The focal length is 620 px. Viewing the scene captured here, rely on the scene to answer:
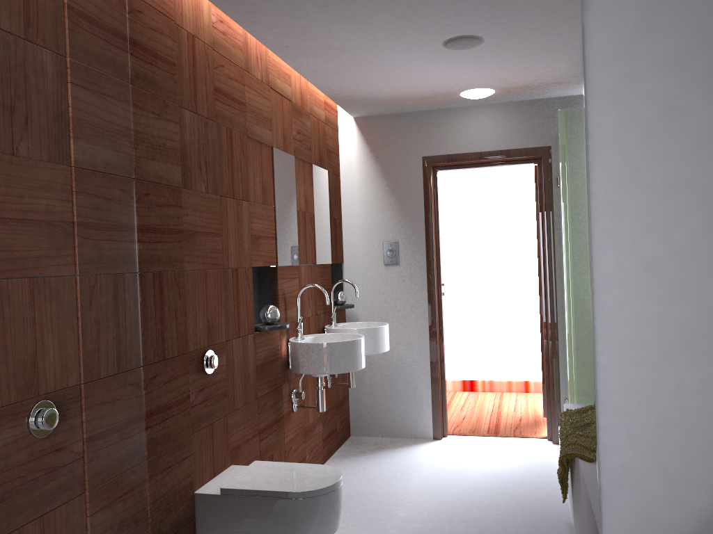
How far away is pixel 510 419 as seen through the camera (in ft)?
5.83

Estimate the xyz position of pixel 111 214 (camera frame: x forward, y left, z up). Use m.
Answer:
(1.95, 0.78, 0.17)

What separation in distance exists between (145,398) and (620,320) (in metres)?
1.53

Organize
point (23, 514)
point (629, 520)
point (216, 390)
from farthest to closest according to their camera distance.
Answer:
point (216, 390)
point (629, 520)
point (23, 514)

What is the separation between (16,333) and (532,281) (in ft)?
4.55

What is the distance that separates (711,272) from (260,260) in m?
1.29

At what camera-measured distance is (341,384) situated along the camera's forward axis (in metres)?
1.91

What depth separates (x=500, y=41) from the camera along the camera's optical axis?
1.76 m

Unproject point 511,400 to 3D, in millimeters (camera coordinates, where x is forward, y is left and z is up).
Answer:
(1774, -445, -383)

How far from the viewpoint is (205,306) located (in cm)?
202

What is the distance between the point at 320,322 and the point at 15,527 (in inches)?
37.9

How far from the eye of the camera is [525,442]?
5.80 ft

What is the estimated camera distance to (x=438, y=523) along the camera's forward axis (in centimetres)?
184

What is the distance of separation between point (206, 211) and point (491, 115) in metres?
0.94

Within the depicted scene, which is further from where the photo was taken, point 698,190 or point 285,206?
point 285,206

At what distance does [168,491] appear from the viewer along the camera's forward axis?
2.07 metres

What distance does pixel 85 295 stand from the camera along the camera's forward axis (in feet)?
6.00

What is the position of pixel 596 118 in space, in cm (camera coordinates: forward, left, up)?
(172, -67, 41)

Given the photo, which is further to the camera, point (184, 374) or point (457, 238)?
point (184, 374)

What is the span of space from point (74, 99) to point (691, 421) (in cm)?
196

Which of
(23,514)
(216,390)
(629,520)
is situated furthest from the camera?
(216,390)

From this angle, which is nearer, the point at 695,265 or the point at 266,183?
the point at 695,265

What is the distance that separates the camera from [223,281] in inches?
78.9
